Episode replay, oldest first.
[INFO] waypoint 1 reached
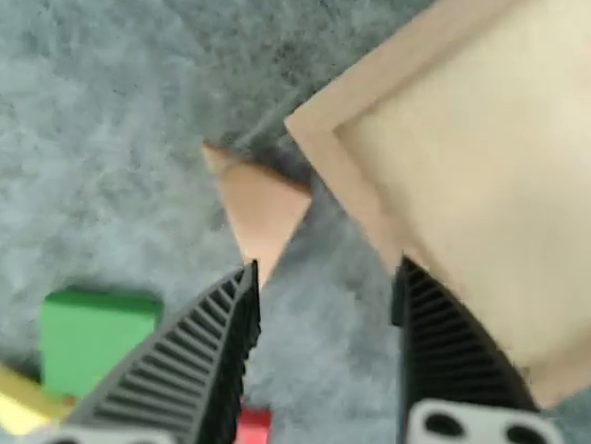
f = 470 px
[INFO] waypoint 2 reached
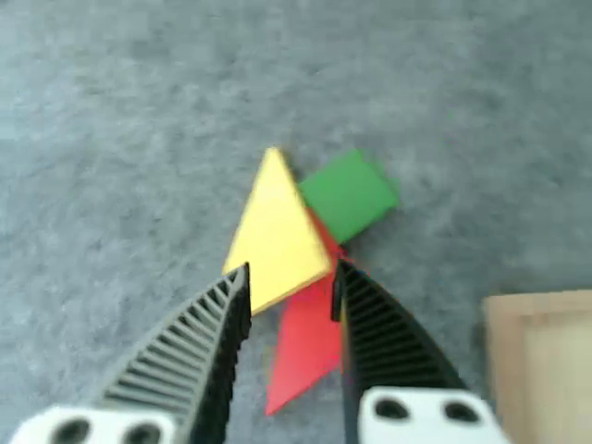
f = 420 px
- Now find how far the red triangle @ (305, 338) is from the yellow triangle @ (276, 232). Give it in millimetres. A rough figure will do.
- about 49 millimetres
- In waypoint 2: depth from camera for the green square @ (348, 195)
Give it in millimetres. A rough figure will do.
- about 192 millimetres
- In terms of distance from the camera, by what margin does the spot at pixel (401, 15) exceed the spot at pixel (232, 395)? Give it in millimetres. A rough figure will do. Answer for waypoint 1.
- about 31 millimetres
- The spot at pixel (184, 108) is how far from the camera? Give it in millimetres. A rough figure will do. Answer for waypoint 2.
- about 224 millimetres
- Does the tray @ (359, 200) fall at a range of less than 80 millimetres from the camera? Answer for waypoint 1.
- no
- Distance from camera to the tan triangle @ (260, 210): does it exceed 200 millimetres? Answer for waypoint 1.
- no
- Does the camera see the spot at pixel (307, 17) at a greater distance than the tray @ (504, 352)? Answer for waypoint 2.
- yes
